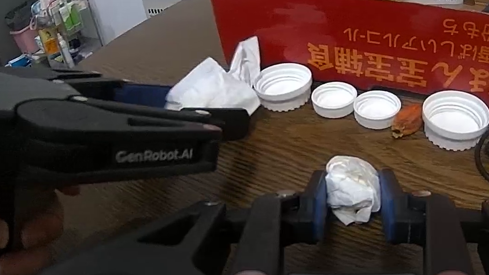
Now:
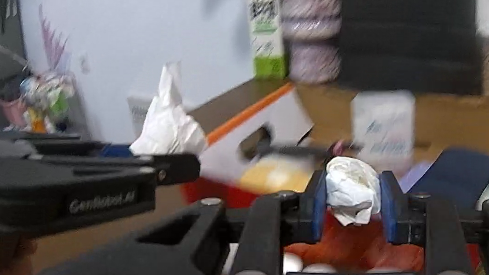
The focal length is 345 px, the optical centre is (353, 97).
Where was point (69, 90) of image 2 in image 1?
[81, 3]
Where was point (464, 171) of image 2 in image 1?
out of view
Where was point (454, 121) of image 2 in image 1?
out of view
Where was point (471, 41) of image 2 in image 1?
out of view
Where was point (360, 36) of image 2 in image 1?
out of view
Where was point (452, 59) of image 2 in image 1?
out of view
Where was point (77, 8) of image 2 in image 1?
out of view
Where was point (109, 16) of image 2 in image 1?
out of view
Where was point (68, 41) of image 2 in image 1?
out of view
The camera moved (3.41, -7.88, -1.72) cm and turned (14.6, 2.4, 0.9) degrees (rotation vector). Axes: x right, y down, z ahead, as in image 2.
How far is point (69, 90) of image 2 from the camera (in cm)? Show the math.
In image 1: (81, 3)
Lens distortion: too large to triangulate
Depth ~ 132.7 cm
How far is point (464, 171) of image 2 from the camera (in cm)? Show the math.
In image 1: out of view, so can't triangulate
Depth ~ 31.6 cm
